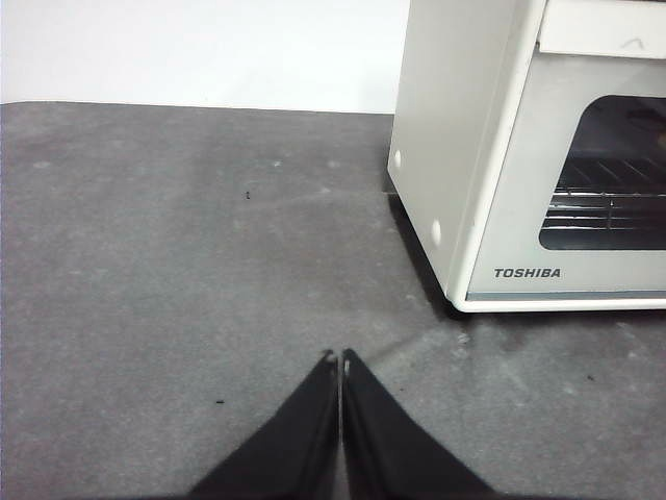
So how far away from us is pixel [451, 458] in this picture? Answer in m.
0.074 meters
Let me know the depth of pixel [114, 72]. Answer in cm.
62.3 centimeters
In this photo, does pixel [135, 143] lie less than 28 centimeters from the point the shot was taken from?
no
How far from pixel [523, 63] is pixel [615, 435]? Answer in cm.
19.7 centimeters
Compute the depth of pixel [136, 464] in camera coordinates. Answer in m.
0.219 meters
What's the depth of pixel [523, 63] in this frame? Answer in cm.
20.7 centimeters
